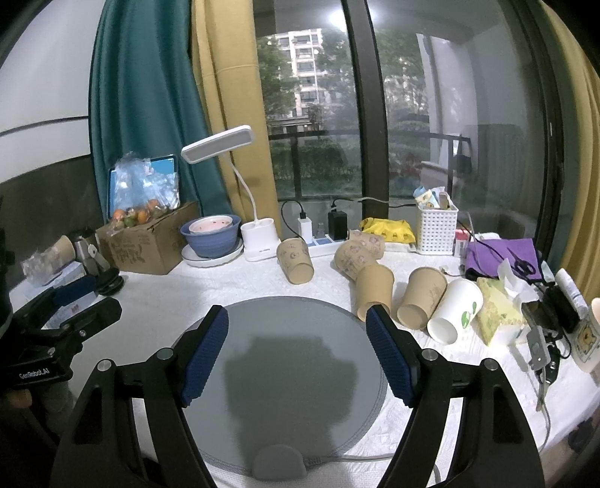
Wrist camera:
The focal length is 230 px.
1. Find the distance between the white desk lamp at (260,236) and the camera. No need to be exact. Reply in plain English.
The z-distance from the camera to the white desk lamp at (260,236) is 61 cm.
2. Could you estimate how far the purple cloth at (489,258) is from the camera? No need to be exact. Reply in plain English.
The depth of the purple cloth at (489,258) is 38 cm.
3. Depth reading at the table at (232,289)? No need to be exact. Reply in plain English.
The table at (232,289) sits 47 cm from the camera.
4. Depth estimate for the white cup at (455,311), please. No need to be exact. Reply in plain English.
Relative to the camera, the white cup at (455,311) sits at a depth of 25 cm.
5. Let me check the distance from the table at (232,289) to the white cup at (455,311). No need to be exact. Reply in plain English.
The segment joining the table at (232,289) and the white cup at (455,311) has a length of 41 cm.
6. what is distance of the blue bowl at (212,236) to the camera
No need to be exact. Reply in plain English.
The distance between the lens and the blue bowl at (212,236) is 53 cm.
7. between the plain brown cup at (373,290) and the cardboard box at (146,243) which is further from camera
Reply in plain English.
Comparing the plain brown cup at (373,290) with the cardboard box at (146,243), the object at greater depth is the cardboard box.
